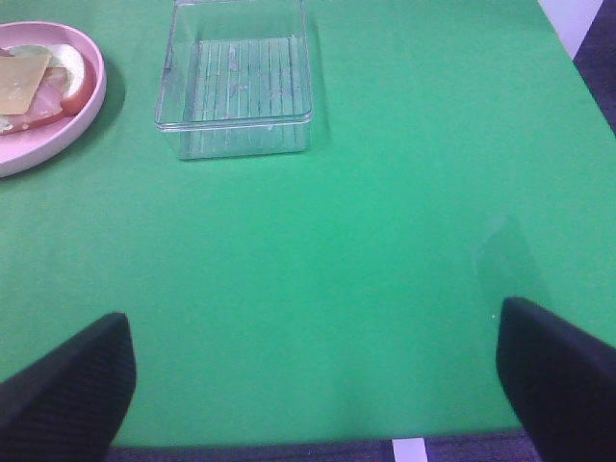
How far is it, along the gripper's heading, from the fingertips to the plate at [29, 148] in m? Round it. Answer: The plate at [29, 148] is 0.33 metres ahead.
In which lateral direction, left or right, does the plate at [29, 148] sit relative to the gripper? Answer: Left, judging by the image.
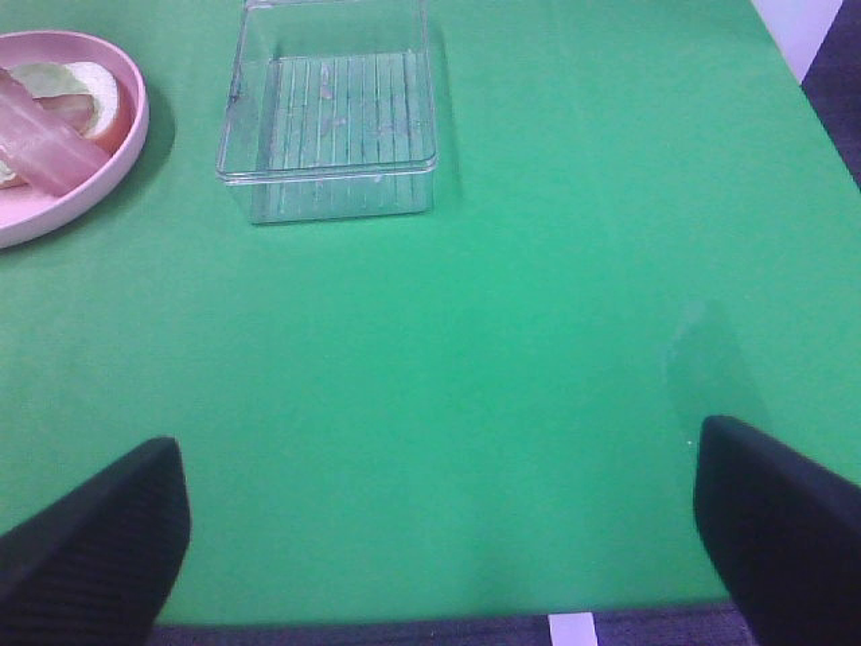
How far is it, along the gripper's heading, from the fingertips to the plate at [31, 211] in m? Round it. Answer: The plate at [31, 211] is 0.33 metres ahead.
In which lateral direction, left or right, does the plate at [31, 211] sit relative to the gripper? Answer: Left, judging by the image.
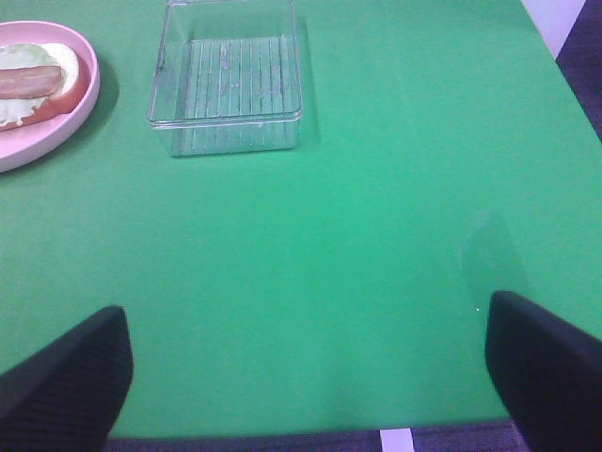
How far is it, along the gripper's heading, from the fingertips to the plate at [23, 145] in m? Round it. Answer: The plate at [23, 145] is 0.33 metres ahead.
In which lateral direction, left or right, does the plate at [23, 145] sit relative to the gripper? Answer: Left, judging by the image.
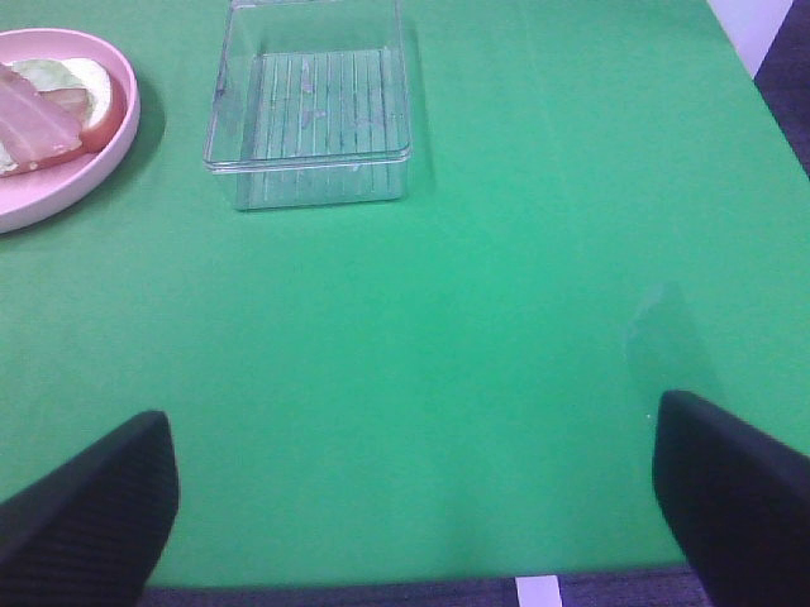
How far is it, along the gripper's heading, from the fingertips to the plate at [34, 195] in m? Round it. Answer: The plate at [34, 195] is 0.33 metres ahead.
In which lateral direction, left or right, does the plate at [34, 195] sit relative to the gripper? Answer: Left, judging by the image.
